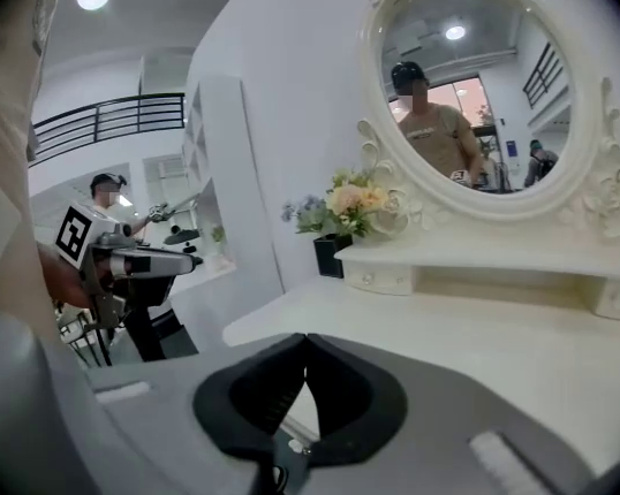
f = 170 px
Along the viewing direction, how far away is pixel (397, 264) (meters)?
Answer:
0.328 meters
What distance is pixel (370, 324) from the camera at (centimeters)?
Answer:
30.0 centimeters
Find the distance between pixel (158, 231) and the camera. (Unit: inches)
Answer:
89.4 inches
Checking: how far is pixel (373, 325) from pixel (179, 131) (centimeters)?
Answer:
380.7 centimeters
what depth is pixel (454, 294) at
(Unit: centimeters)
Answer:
30.3 centimeters
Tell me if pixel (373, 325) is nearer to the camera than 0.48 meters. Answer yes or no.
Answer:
yes
